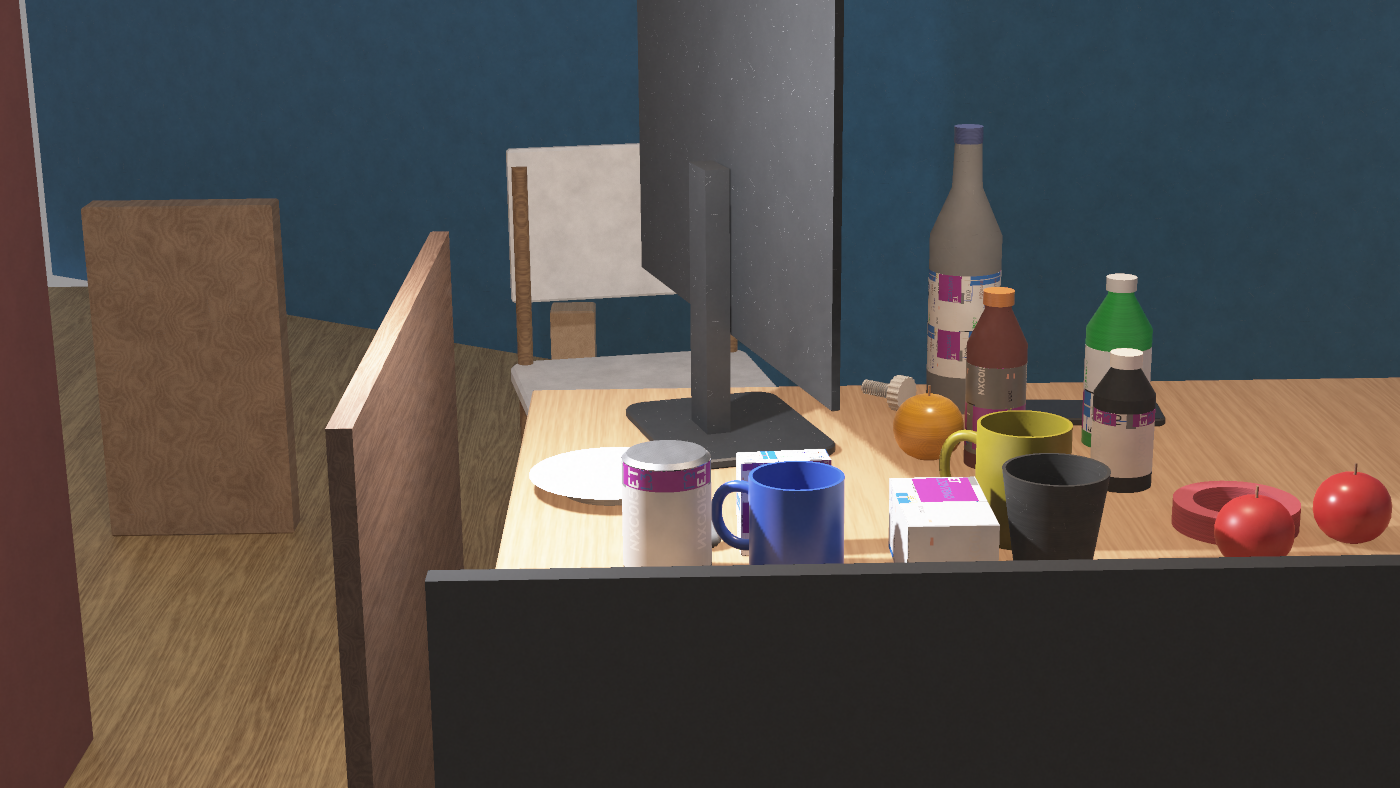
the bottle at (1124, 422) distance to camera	1.87 m
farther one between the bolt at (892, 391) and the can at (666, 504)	the bolt
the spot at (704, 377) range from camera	2.03 m
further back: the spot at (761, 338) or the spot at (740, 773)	the spot at (761, 338)
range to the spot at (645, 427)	2.07 m
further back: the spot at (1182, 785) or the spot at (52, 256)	the spot at (52, 256)
